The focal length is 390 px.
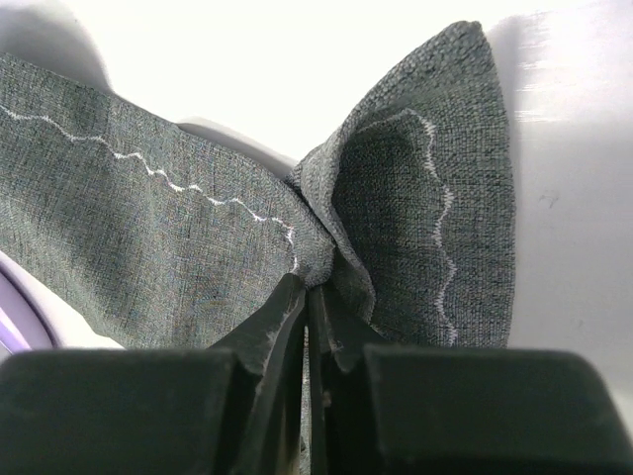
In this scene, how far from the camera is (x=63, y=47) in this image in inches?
6.73

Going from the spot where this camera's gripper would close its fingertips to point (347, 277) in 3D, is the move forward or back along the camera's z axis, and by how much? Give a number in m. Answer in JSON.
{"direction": "back", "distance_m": 0.020}

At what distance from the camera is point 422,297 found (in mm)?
119

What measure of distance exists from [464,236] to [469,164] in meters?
0.020

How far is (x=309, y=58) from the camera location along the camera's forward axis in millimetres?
110

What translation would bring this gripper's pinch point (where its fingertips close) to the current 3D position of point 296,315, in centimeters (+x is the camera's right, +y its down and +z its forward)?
(-0.2, 0.2, -5.0)

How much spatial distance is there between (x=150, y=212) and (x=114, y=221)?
21 mm

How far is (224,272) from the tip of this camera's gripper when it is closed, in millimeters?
39

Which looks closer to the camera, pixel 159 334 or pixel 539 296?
pixel 539 296

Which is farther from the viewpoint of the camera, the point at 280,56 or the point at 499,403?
the point at 280,56

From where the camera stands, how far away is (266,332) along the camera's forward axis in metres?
0.087

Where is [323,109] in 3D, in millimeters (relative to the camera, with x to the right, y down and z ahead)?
(3, -37, 115)

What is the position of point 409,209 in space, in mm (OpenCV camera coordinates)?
(27, -7, 111)

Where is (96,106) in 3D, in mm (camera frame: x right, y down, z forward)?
(-94, -56, 167)

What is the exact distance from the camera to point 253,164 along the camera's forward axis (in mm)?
136

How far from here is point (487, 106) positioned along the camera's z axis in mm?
88

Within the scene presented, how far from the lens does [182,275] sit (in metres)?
0.170

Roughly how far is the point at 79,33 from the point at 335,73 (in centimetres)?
12.3

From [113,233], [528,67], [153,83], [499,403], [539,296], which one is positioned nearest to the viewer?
[499,403]

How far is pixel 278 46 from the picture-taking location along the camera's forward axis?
0.113m

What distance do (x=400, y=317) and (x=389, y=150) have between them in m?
0.054

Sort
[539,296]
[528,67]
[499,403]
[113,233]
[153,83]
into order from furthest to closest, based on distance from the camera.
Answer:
1. [113,233]
2. [153,83]
3. [539,296]
4. [528,67]
5. [499,403]

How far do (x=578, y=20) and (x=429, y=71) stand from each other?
0.029m

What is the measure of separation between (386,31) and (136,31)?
0.323ft

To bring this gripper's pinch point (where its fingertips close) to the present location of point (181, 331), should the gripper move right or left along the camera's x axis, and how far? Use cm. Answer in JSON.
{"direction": "left", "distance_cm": 5.9}

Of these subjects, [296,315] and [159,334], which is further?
[159,334]

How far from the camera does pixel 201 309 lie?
0.174 metres
